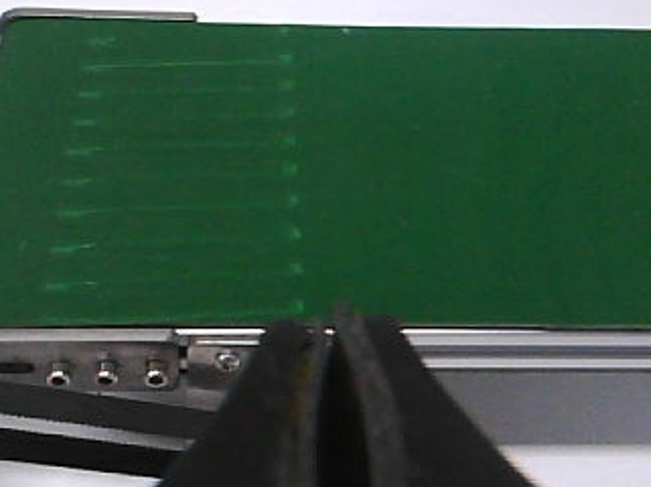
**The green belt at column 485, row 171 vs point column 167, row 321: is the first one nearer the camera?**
no

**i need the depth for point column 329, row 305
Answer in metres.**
0.313 metres

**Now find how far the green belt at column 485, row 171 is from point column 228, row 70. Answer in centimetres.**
10.7 centimetres

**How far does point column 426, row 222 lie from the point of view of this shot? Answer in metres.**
0.338 metres

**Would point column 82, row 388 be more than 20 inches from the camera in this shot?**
no

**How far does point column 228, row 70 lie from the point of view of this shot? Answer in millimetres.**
380 millimetres

